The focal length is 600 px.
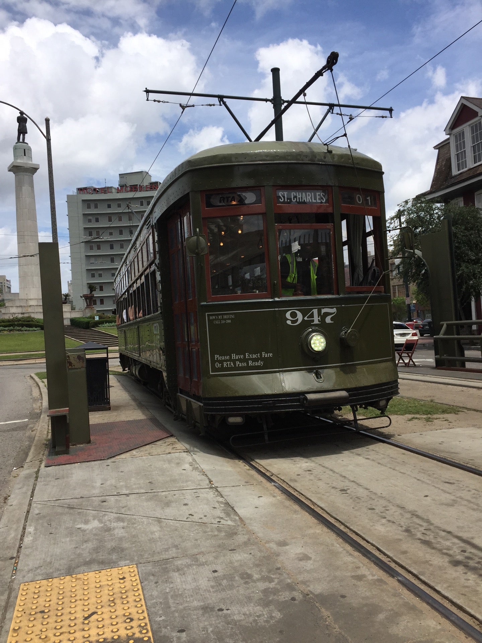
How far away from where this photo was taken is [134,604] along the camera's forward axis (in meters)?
3.31

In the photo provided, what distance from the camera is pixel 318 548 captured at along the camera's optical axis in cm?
400

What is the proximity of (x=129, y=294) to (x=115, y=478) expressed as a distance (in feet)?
29.1

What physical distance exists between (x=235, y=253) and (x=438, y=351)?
28.9 ft

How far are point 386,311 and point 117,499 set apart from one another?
404 centimetres

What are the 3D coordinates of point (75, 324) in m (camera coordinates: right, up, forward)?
(-16.66, -0.25, 60.09)

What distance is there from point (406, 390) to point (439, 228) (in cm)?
1680

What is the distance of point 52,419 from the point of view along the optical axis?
23.4ft

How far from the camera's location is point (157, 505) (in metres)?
5.06

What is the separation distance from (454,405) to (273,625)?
7360mm

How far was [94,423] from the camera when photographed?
31.5 ft

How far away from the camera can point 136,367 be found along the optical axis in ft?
51.1

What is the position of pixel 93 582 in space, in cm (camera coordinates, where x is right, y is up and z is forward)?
(-90, -158, 363)

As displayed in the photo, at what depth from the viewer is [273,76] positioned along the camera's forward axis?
41.7 feet

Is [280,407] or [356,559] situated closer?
[356,559]

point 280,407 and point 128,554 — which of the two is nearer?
point 128,554

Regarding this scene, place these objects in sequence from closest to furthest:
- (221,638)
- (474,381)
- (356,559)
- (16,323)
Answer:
(221,638) < (356,559) < (474,381) < (16,323)

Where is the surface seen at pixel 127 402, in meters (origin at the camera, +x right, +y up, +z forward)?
(-2.35, -1.68, 12.41)

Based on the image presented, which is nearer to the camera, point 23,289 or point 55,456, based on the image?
point 55,456

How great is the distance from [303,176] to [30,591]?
201 inches

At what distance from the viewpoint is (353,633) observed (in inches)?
115

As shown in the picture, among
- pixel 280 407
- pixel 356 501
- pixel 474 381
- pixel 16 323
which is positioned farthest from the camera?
pixel 16 323

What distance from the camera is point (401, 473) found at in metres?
5.70
